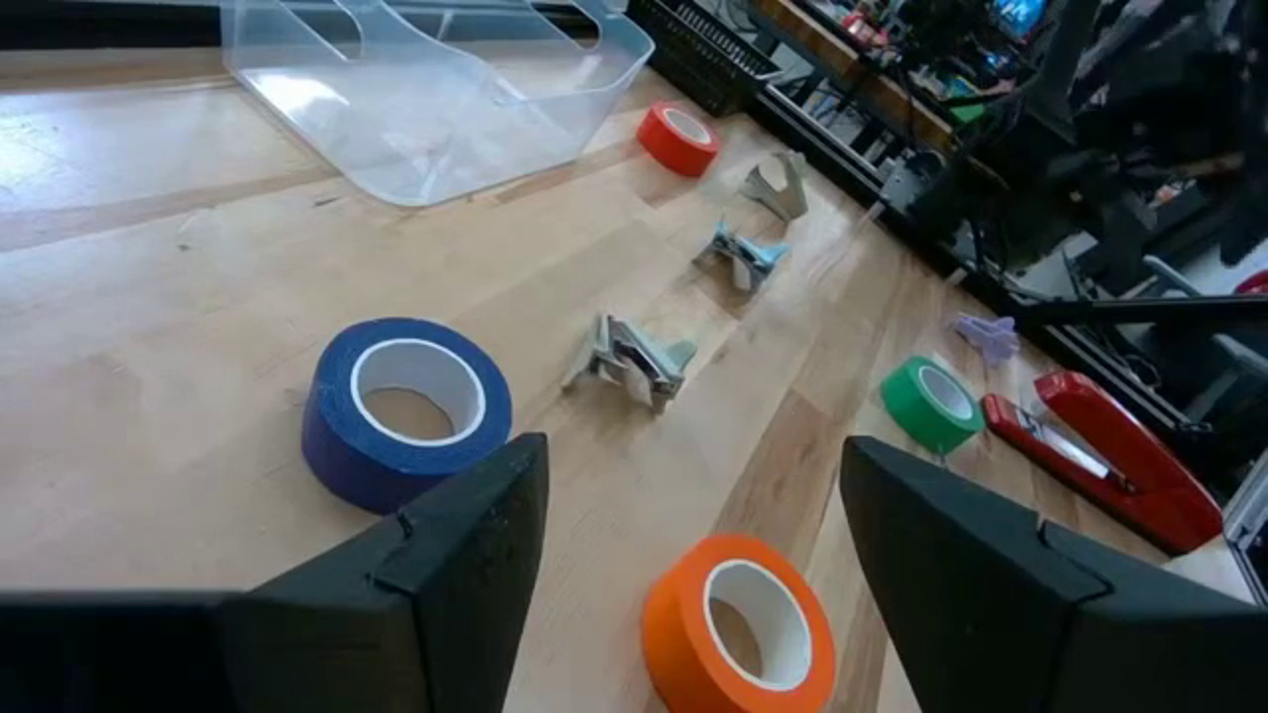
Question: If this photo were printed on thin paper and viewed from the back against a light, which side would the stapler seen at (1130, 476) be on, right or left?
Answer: Left.

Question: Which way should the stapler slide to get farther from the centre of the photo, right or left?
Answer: Right.

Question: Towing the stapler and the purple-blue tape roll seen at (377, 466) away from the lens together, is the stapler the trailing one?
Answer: No.

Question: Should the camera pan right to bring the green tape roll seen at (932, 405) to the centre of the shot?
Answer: Yes.

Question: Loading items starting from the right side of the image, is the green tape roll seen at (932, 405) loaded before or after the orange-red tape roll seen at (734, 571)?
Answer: Before.

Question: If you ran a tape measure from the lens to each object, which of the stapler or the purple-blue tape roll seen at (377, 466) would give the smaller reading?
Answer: The purple-blue tape roll.

